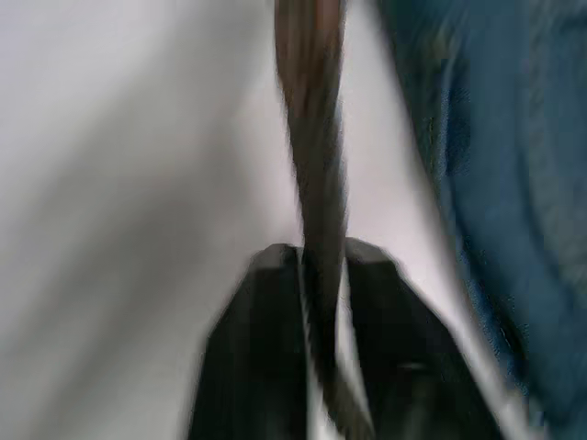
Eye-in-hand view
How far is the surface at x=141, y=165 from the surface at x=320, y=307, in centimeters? Estimated: 8.2 cm.
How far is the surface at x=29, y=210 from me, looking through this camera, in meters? It's 0.118 m away.
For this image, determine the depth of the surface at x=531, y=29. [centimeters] The camera is 14.1 cm from the surface at x=531, y=29.
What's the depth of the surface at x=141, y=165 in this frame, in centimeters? 12.4 cm, roughly.
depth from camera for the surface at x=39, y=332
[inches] Approximately 4.5 in.
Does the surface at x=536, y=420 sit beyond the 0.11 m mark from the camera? Yep.
